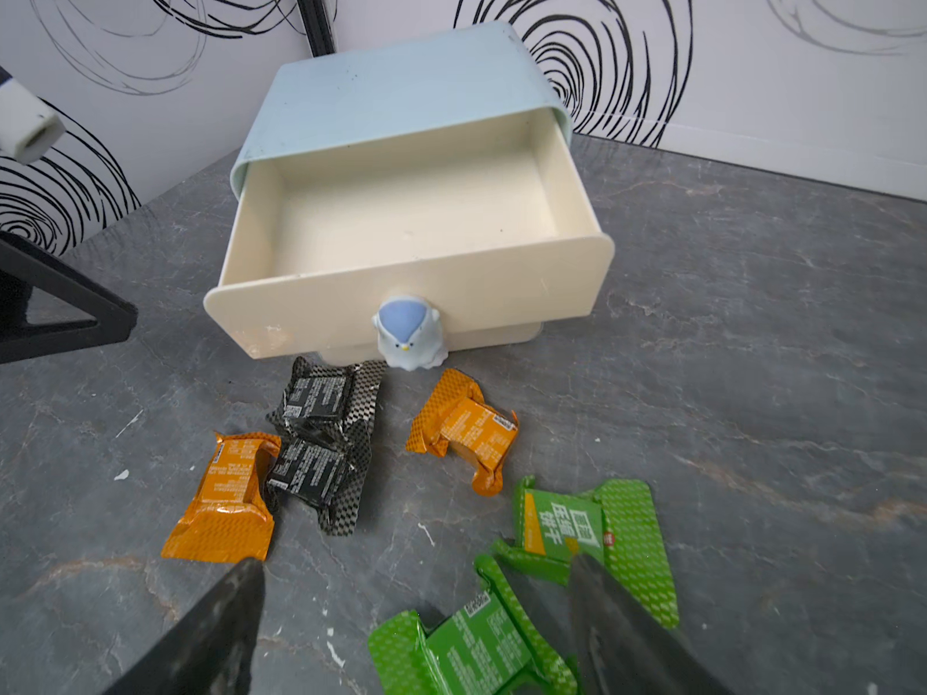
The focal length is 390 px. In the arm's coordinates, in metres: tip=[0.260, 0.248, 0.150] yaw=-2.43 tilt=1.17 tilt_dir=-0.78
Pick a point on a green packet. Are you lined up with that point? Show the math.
Green packet: at (474, 650)
Spot straight below the gripper: (462, 633)
Gap right in the image ≈ 0.005 m
Gap up in the image ≈ -0.007 m
Image right, in the arm's axes = (cos(yaw), sin(yaw)) = (cos(-2.43), sin(-2.43)) = (-0.757, -0.653)
Image up, in the arm's axes = (-sin(yaw), cos(yaw)) = (0.653, -0.757)
Move = gap right × image right + gap up × image up = 0.005 × (-0.757, -0.653) + (-0.007) × (0.653, -0.757) = (-0.008, 0.002) m
Goal = tip + move = (0.260, 0.248) + (-0.008, 0.002) = (0.252, 0.250) m
Length of the move = √((-0.008)² + 0.002²) = 0.008 m
Lined up (within 0.02 m)? 0.008 < 0.02, so yes
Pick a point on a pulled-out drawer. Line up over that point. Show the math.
Pulled-out drawer: at (415, 288)
Spot straight below the gripper: (462, 633)
Gap right in the image ≈ -0.003 m
Gap up in the image ≈ 0.098 m
Image right, in the arm's axes = (cos(yaw), sin(yaw)) = (cos(-2.43), sin(-2.43)) = (-0.757, -0.653)
Image up, in the arm's axes = (-sin(yaw), cos(yaw)) = (0.653, -0.757)
Move = gap right × image right + gap up × image up = -0.003 × (-0.757, -0.653) + 0.098 × (0.653, -0.757) = (0.066, -0.072) m
Goal = tip + move = (0.260, 0.248) + (0.066, -0.072) = (0.326, 0.176) m
Length of the move = √(0.066² + (-0.072)²) = 0.098 m
Lined up before the move (within 0.02 m)? 0.098 ≥ 0.02, so no
